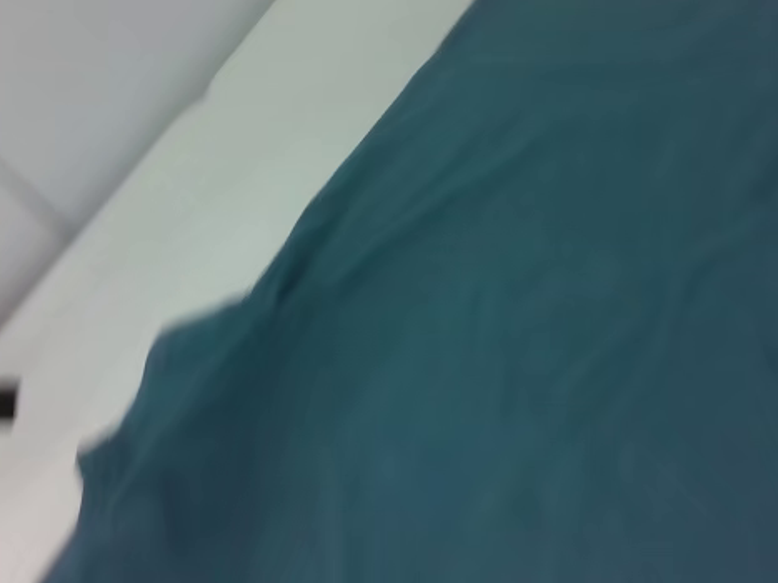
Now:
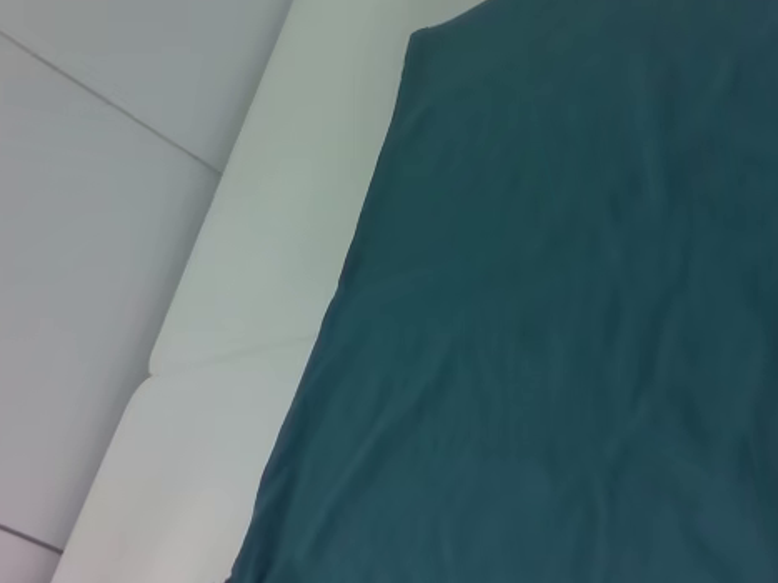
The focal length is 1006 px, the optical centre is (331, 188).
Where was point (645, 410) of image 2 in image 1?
[758, 224]
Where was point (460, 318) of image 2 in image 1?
[569, 103]
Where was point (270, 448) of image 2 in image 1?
[323, 183]
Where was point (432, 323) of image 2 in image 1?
[535, 103]
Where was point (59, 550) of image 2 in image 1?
[78, 228]
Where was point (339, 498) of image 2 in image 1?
[386, 239]
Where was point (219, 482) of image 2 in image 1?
[260, 201]
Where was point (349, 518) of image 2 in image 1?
[392, 258]
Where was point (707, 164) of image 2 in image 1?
out of view
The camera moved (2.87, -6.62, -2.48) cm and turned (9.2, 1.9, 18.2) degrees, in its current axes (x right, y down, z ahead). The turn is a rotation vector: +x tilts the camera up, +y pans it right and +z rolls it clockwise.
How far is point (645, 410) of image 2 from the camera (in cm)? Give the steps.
Same point in image 1: (758, 224)
Lens distortion: small
With the camera's turn undone = (758, 224) rotated by (-9.2, -1.9, -18.2) degrees = (738, 253)
Shift in y = 253 - 410 = -157 px
Pixels from centre = 253 - 188 = 65 px
Depth = (focal length * move down - pixels from centre * move ahead) / shift = (1006 * (-6.62) - 65 * (-2.48)) / (-157) = (-6659.72 - (-161.2)) / (-157) = -6498.52 / (-157) = 41.4 cm
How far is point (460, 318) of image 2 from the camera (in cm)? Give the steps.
Same point in image 1: (569, 103)
Lens distortion: small
With the camera's turn undone = (569, 103) rotated by (-9.2, -1.9, -18.2) degrees = (521, 198)
Shift in y = 198 - 318 = -120 px
Pixels from centre = 198 - 188 = 10 px
Depth = (focal length * move down - pixels from centre * move ahead) / shift = (1006 * (-6.62) - 10 * (-2.48)) / (-120) = (-6659.72 - (-24.8)) / (-120) = -6634.92 / (-120) = 55.3 cm
